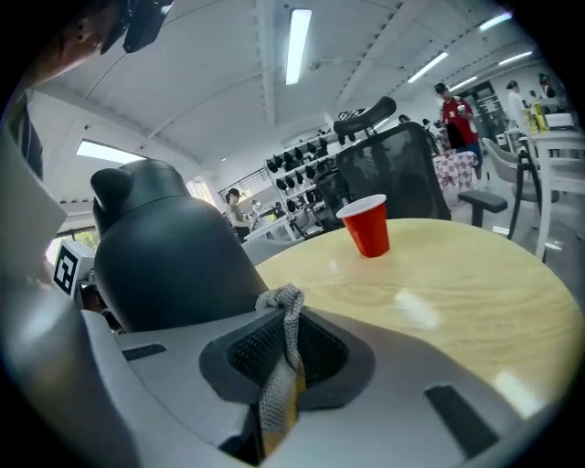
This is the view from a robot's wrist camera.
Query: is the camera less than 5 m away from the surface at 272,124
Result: Yep
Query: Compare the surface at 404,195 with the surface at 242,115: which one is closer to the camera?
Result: surface at 404,195
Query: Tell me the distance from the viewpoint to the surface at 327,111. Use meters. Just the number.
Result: 2.72
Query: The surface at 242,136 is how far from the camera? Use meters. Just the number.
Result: 2.69
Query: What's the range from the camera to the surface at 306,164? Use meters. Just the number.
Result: 2.47
